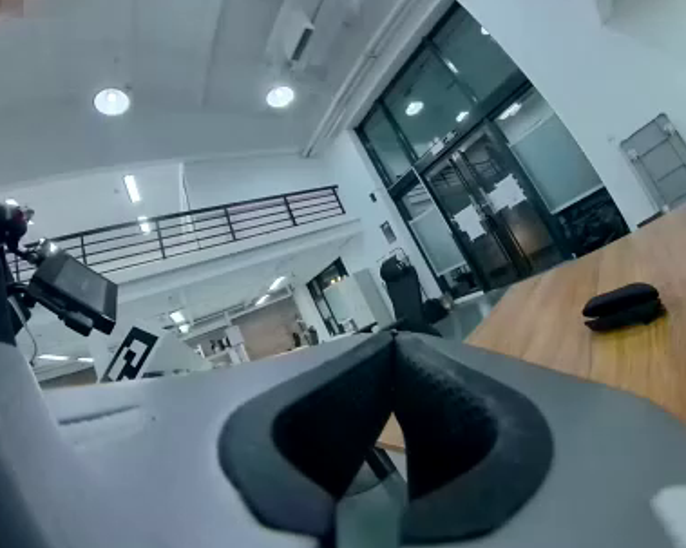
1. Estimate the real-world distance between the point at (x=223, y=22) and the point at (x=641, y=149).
5.91 m
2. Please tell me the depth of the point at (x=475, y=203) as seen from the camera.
3.75 m
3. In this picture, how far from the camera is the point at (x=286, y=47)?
3.17 m
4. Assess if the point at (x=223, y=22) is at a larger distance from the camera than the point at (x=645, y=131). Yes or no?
yes
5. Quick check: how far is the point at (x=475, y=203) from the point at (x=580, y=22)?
2.84 m
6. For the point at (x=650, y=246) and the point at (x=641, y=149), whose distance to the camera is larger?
the point at (x=641, y=149)
